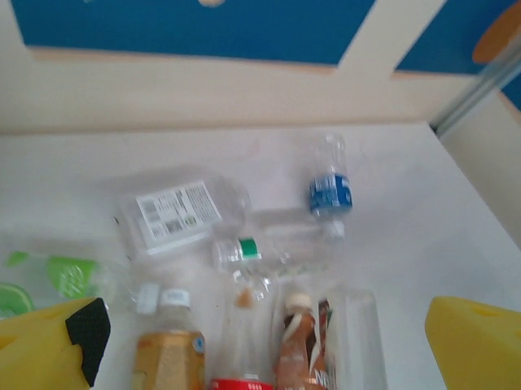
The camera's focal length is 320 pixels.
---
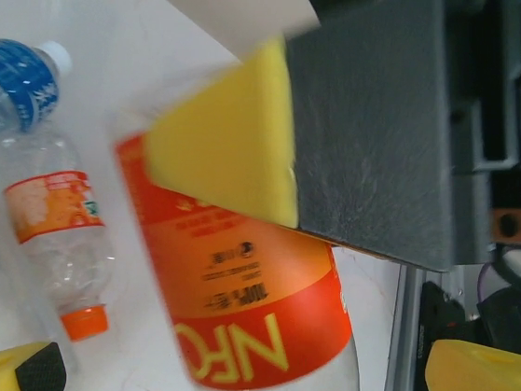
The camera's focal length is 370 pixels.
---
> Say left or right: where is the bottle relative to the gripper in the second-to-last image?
Left.
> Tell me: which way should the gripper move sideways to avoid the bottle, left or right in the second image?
Right.
